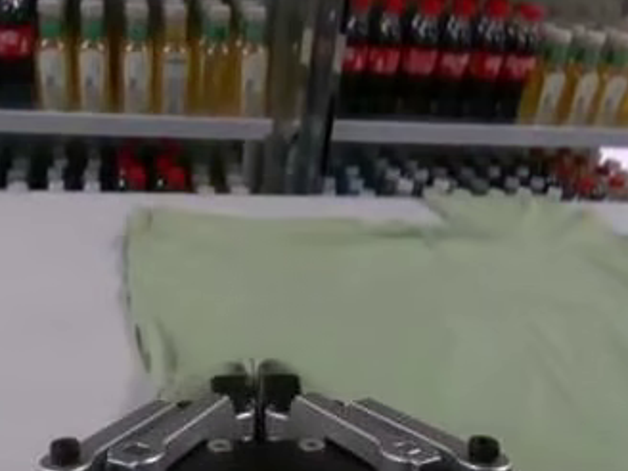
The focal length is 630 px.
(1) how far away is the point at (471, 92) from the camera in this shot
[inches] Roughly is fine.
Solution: That's 52 in.
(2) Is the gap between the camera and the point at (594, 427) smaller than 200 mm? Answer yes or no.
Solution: No
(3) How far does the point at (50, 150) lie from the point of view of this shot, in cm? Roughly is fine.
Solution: About 129 cm.
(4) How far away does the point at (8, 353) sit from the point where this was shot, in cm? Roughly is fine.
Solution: Approximately 39 cm.
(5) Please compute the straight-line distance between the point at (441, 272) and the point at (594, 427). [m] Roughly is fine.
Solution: Around 0.19 m, point to point.
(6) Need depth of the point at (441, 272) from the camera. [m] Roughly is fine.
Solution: 0.58 m.
